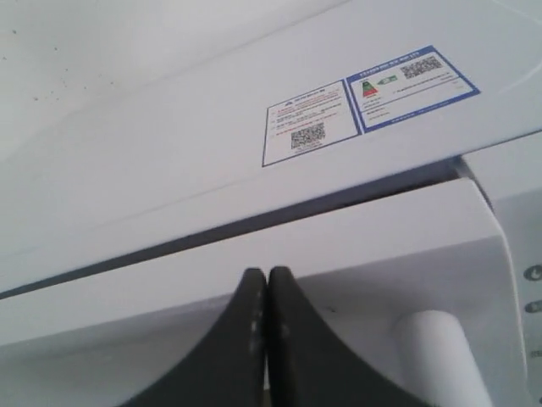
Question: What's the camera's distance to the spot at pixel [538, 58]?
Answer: Around 159 millimetres

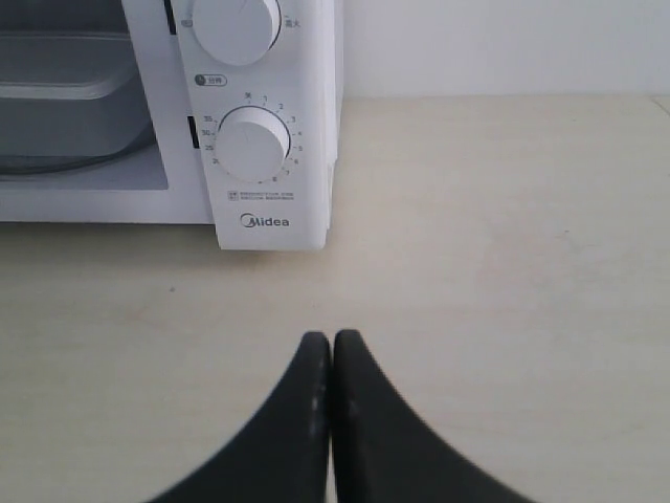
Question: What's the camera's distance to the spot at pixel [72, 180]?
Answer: Around 418 millimetres

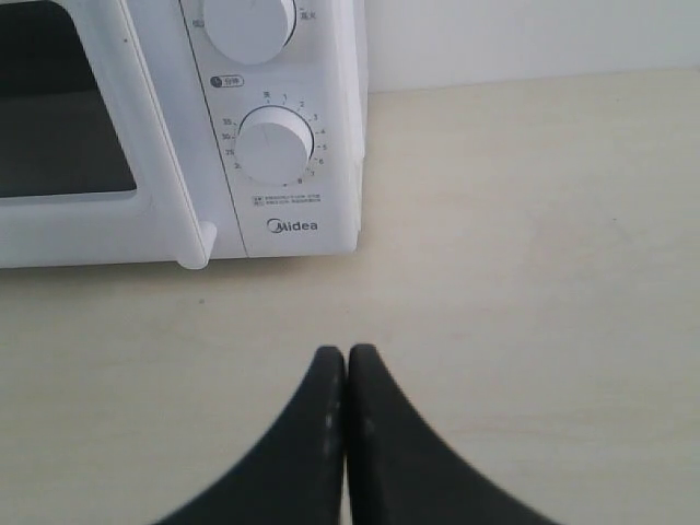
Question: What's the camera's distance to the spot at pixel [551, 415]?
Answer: Around 291 millimetres

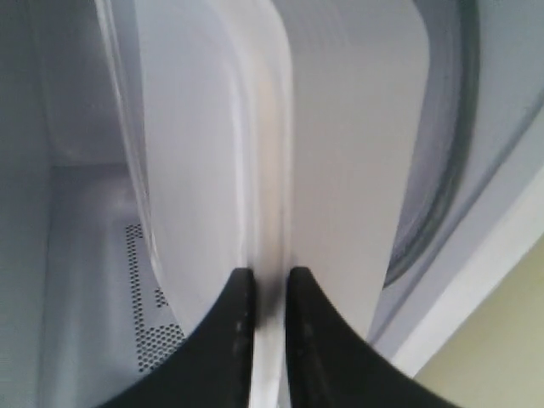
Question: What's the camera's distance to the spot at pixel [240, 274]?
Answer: Around 110 millimetres

